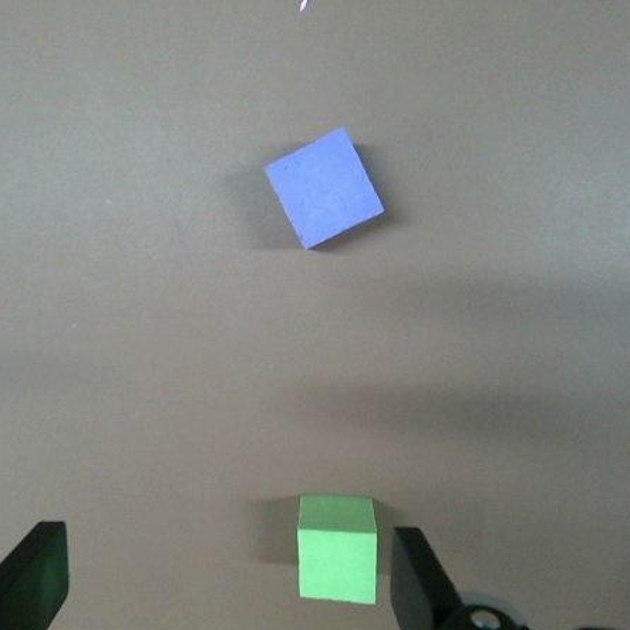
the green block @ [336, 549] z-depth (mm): 421
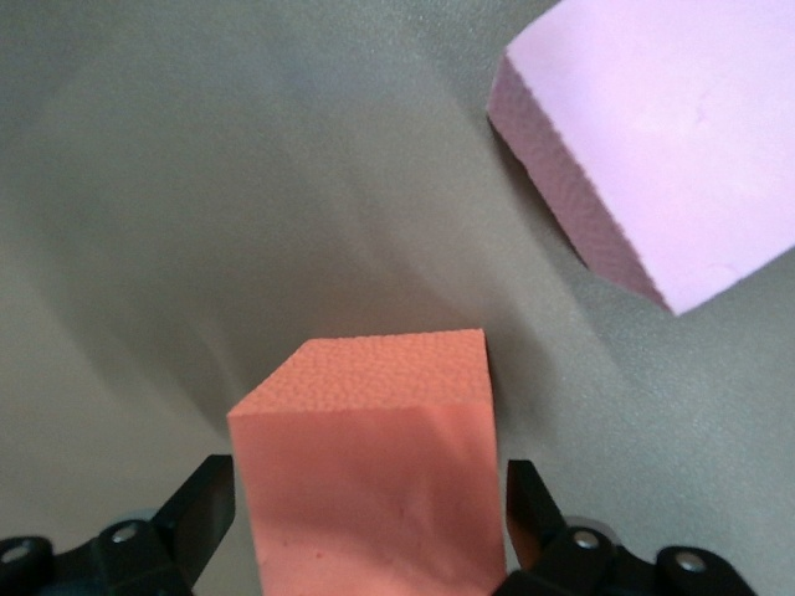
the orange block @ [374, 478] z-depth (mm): 105
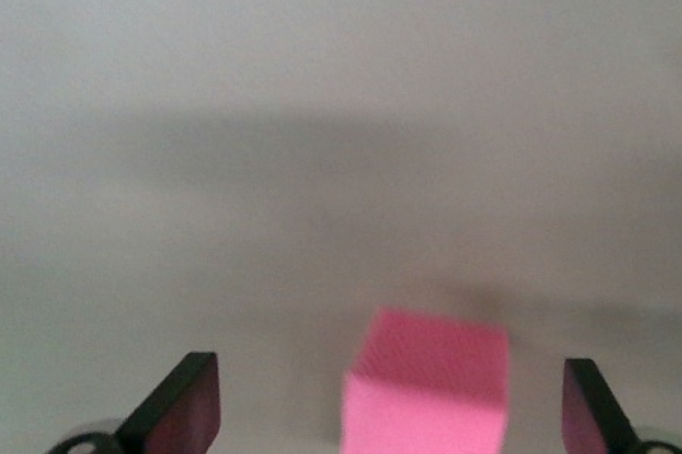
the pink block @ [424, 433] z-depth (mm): 211
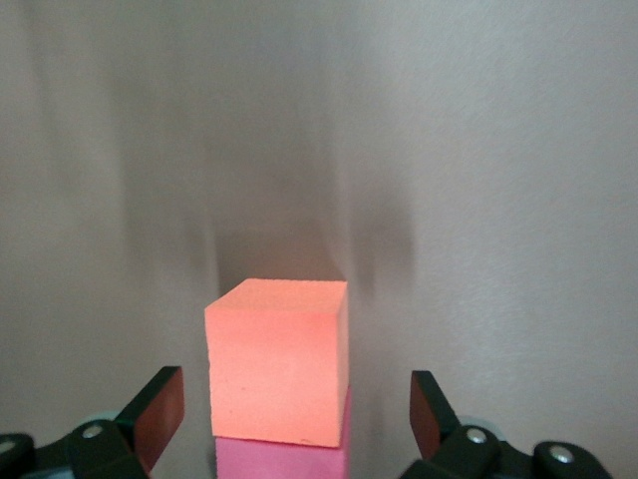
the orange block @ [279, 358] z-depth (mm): 168
